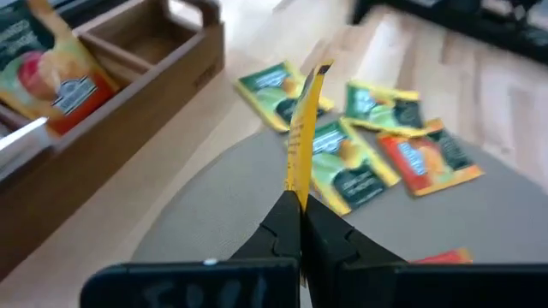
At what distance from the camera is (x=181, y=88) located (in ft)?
0.740

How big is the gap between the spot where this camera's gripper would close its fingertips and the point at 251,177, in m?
0.105

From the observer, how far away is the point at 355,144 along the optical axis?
24.1 cm

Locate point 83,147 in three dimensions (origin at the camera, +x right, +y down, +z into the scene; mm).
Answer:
(-113, -5, 161)

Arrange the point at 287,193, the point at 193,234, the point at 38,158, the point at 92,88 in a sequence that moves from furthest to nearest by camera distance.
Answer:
1. the point at 92,88
2. the point at 193,234
3. the point at 38,158
4. the point at 287,193

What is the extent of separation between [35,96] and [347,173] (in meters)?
0.222

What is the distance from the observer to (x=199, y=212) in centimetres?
19.0

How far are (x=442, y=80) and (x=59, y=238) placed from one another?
1.262 feet

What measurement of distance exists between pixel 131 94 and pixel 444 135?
27.0 centimetres

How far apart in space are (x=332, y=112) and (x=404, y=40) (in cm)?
18.5

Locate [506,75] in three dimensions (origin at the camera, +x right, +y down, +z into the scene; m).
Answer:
(0.291, -0.102, 0.347)

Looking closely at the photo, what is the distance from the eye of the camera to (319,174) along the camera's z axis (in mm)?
217

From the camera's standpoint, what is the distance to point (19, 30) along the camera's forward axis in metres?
0.168

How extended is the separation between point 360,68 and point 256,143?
0.534 feet

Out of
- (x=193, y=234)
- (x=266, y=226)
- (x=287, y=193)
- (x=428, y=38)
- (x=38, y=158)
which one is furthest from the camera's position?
(x=428, y=38)

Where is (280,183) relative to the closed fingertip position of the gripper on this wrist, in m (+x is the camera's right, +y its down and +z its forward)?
(-0.007, 0.002, 0.102)

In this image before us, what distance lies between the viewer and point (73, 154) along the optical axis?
0.512 feet

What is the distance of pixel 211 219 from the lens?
188 mm

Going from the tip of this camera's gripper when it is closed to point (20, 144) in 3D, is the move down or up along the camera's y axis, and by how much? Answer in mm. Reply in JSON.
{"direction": "up", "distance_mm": 24}

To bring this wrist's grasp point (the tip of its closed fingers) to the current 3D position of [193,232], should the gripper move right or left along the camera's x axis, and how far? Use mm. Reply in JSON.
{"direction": "left", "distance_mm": 65}

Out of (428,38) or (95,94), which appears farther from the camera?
(428,38)

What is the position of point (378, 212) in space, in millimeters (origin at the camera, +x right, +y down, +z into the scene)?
(78, 43, 209)

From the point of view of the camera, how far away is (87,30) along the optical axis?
204mm

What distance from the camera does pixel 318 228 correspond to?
3.06 inches

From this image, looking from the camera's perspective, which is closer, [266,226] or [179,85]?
[266,226]

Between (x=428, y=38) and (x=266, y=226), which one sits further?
(x=428, y=38)

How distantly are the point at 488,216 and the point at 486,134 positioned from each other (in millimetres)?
100
